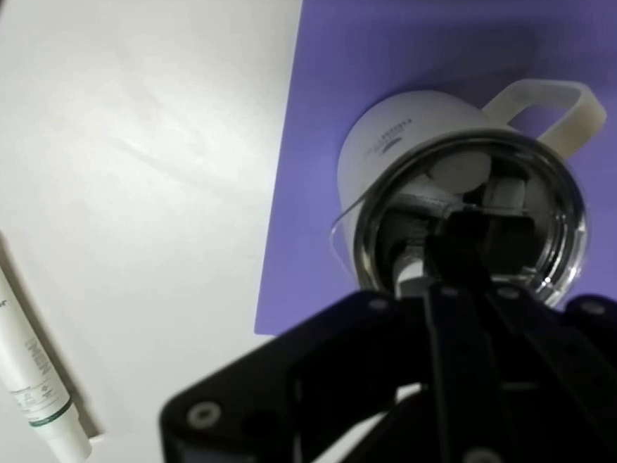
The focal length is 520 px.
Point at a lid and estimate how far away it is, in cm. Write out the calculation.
Location: (512, 210)
Edges: (354, 203), (585, 221)
Size in pixels = √((585 − 354)² + (221 − 203)²) = 232 px
Real size ≈ 8.1 cm
Depth = focal length × real size ÷ size in pixels = 520 × 8.1 ÷ 232 = 18.2 cm
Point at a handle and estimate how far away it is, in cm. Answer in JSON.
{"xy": [571, 131], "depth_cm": 18.8}
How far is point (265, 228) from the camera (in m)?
0.28
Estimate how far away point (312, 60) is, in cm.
25.0
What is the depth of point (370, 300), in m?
0.12
